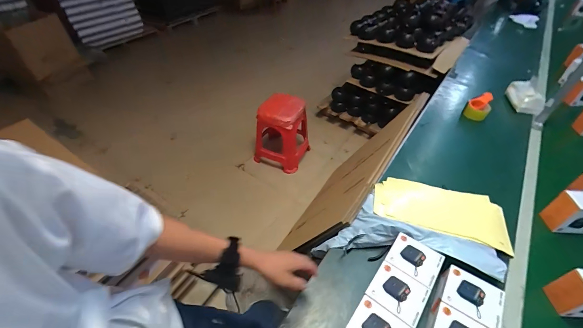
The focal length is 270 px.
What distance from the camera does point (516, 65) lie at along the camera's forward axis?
1.388 m

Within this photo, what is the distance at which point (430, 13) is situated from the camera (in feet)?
5.146

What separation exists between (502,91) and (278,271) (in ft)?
4.402

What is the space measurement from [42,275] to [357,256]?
2.056 ft

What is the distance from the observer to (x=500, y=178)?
2.971ft

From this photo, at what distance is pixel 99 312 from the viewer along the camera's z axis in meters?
0.351

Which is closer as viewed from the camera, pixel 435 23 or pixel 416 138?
pixel 416 138

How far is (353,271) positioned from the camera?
0.674 meters

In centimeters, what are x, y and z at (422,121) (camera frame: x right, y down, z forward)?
(52.0, -17.0, 106.8)

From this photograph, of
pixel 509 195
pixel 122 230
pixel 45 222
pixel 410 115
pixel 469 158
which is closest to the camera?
pixel 45 222

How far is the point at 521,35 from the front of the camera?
1.625m

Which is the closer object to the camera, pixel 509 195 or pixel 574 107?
pixel 509 195

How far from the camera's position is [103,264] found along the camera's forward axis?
1.180 feet

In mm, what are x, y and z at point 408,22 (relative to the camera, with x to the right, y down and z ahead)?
(691, -836, 1582)

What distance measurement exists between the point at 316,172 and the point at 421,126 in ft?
2.650

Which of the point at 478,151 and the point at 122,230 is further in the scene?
the point at 478,151

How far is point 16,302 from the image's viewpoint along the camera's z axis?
0.209m

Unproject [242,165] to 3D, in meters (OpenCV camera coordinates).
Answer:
(-0.332, 0.012, 1.819)

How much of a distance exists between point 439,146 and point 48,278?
1.101 metres

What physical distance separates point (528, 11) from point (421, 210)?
197.2 centimetres

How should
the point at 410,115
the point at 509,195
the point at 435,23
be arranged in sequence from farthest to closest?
the point at 435,23 → the point at 410,115 → the point at 509,195

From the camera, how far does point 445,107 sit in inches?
44.98

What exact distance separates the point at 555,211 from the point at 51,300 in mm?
1041
